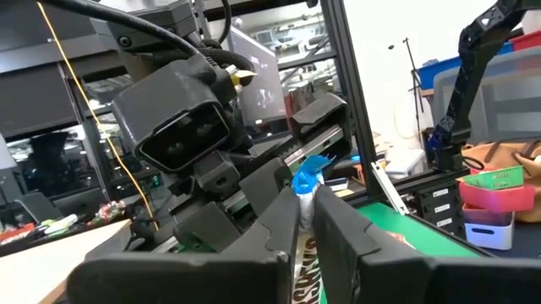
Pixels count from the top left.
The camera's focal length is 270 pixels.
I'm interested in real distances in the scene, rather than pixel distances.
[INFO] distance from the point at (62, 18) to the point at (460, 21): 4.26 meters
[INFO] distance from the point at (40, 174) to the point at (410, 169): 3.63 meters
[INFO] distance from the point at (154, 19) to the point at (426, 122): 3.73 meters
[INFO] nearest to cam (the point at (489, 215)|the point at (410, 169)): the point at (489, 215)
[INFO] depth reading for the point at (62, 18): 2.73 meters
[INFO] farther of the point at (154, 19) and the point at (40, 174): the point at (40, 174)
